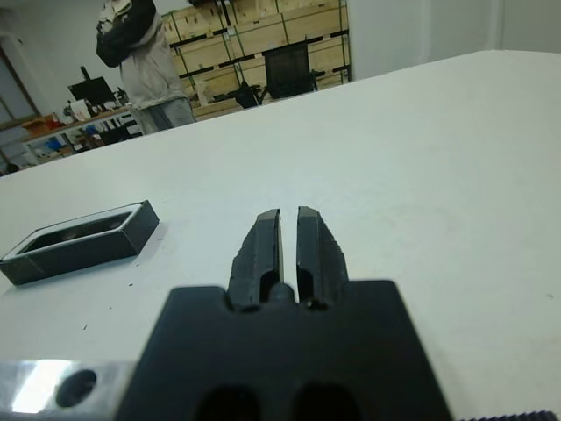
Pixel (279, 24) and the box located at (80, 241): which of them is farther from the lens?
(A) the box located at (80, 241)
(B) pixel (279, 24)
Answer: (B) pixel (279, 24)
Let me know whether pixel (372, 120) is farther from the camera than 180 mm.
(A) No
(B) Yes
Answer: (B) Yes
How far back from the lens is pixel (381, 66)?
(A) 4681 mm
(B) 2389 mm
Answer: (B) 2389 mm
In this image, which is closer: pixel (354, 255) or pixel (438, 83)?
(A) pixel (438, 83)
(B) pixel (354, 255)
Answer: (B) pixel (354, 255)
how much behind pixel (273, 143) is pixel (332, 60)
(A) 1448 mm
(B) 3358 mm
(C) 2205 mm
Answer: (C) 2205 mm
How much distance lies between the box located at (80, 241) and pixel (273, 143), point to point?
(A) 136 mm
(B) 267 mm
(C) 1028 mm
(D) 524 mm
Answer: (B) 267 mm
